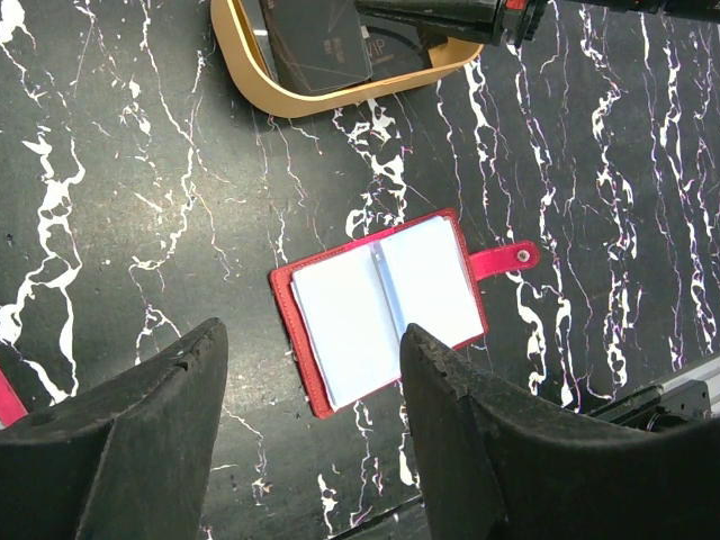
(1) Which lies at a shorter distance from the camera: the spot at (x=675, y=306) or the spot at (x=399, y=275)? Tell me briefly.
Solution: The spot at (x=399, y=275) is the nearer one.
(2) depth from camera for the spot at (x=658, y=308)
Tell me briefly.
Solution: 522 millimeters, roughly.
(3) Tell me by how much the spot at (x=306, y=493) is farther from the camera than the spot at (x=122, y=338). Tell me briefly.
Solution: Just about 53 millimeters.
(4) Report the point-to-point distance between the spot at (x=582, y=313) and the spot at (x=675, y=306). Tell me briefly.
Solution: Around 149 millimeters.
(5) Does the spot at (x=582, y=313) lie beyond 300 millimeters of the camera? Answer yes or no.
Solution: Yes.
